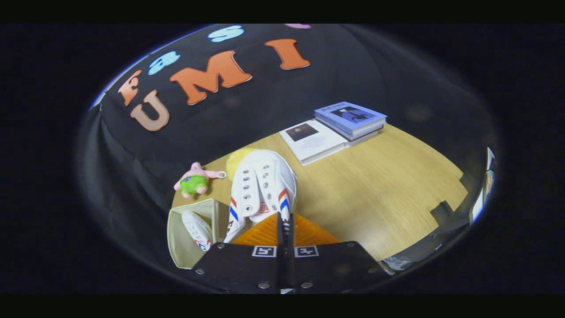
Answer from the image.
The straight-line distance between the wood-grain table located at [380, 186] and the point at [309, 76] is 0.699 m.
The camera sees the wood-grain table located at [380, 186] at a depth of 0.307 m.
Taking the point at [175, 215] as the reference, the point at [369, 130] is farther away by 0.143 m.
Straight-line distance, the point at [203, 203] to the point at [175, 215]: 0.133 m.
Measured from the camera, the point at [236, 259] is 0.058 m away.
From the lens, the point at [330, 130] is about 0.525 m away.
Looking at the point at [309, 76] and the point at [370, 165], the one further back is the point at [309, 76].
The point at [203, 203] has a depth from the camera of 0.258 m.
